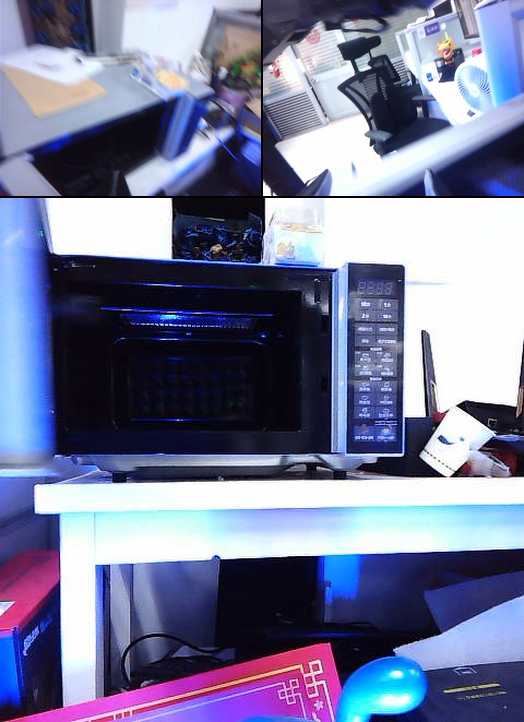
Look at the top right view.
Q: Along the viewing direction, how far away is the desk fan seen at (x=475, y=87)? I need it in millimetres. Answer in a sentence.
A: The distance from the camera to the desk fan seen at (x=475, y=87) is 609 millimetres.
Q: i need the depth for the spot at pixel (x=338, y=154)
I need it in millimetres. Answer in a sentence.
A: Looking through the camera, the spot at pixel (x=338, y=154) is about 2367 millimetres away.
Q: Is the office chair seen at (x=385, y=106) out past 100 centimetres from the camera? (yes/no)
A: yes
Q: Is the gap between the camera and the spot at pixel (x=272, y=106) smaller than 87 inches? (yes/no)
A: no
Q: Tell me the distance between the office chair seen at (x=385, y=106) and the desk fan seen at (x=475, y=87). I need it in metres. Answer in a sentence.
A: The 3D distance between the office chair seen at (x=385, y=106) and the desk fan seen at (x=475, y=87) comes to 0.936 metres.
